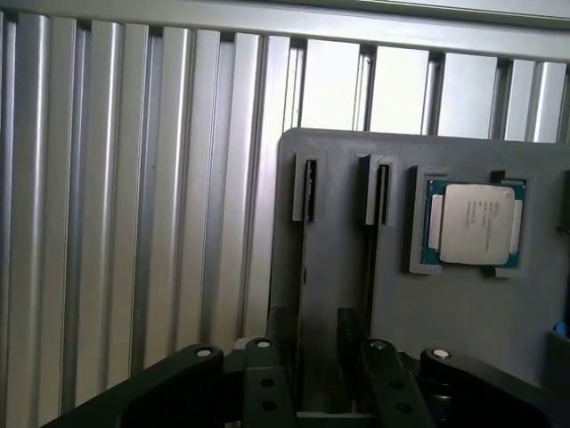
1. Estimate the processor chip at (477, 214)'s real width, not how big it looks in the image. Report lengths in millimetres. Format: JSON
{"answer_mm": 38}
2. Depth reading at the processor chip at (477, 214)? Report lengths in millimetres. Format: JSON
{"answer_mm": 183}
